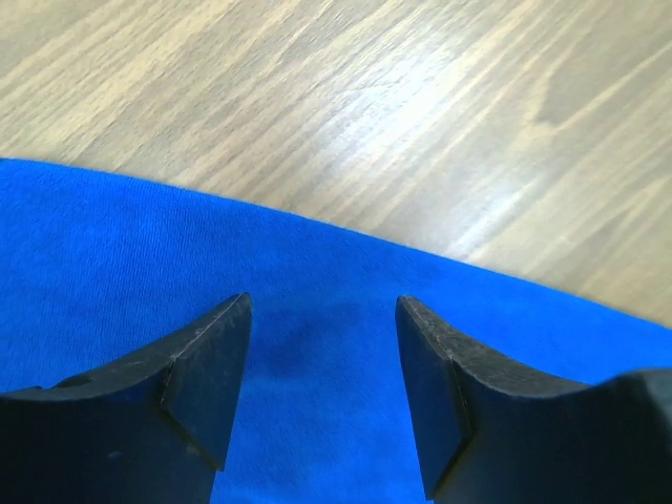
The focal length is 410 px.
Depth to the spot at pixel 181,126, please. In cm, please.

16.9 centimetres.

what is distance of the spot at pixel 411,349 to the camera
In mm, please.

123 millimetres.

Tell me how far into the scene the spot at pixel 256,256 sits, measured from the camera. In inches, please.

7.1 inches.

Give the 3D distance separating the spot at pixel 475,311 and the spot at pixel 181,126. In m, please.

0.159 metres.

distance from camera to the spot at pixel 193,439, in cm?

9.2 centimetres.

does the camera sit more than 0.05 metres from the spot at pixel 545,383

Yes.

